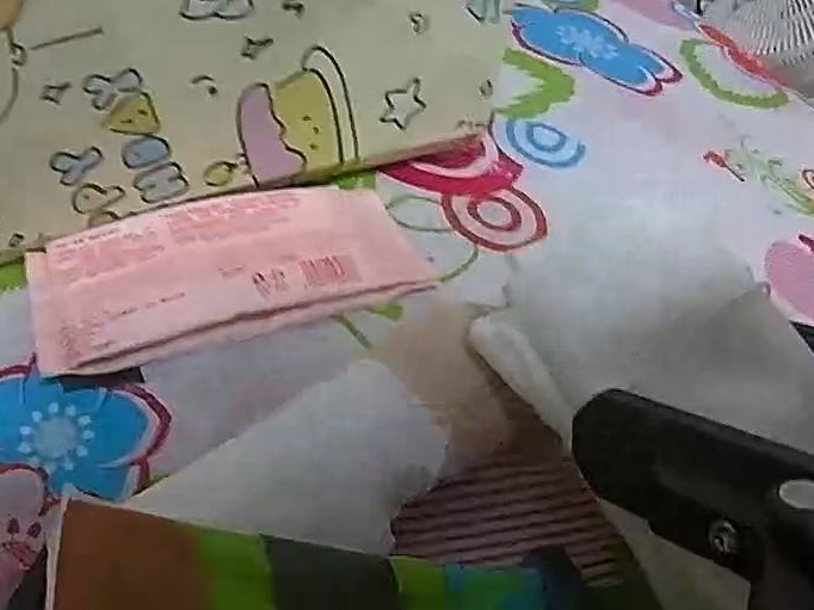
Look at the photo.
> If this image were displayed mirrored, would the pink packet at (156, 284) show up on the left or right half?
Right
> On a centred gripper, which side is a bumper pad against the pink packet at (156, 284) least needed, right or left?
Right
